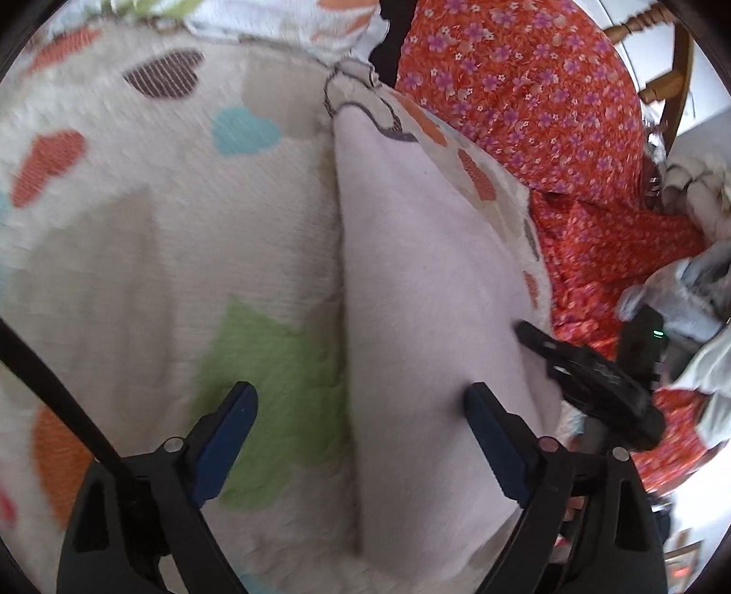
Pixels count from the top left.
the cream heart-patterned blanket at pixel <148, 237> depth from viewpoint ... 10.6 cm
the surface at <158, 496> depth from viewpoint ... 4.2 cm
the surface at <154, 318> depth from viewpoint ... 9.9 cm
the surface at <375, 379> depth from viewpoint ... 12.4 cm
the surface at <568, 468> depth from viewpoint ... 5.3 cm
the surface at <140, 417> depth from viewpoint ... 8.1 cm
